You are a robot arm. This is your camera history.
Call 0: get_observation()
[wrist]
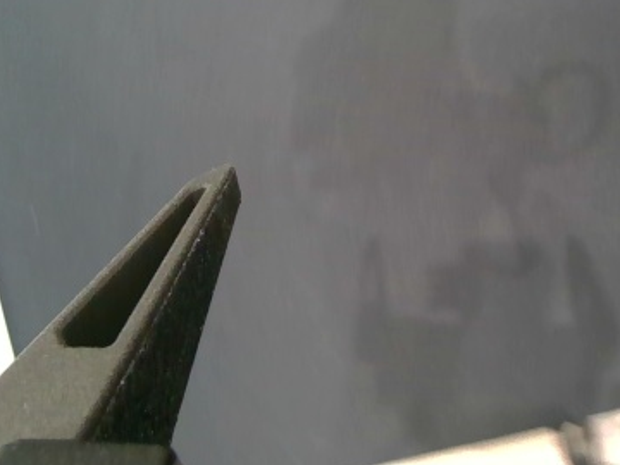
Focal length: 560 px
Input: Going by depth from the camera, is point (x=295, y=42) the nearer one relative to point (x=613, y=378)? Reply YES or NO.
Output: NO
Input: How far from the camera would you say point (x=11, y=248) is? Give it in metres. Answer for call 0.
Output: 0.356
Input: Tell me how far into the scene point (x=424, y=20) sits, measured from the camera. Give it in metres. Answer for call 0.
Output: 0.282
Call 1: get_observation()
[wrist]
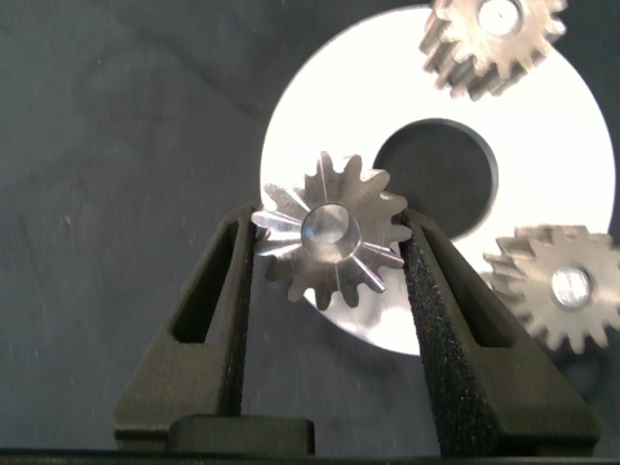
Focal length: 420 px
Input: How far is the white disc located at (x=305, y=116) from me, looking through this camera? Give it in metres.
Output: 0.168
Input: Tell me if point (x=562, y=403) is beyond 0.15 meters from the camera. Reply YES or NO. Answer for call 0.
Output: YES
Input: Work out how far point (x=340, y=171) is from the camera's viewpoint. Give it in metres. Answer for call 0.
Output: 0.298
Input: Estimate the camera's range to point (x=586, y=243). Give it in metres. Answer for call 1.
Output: 0.142
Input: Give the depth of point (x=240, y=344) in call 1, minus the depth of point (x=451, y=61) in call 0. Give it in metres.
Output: -0.194
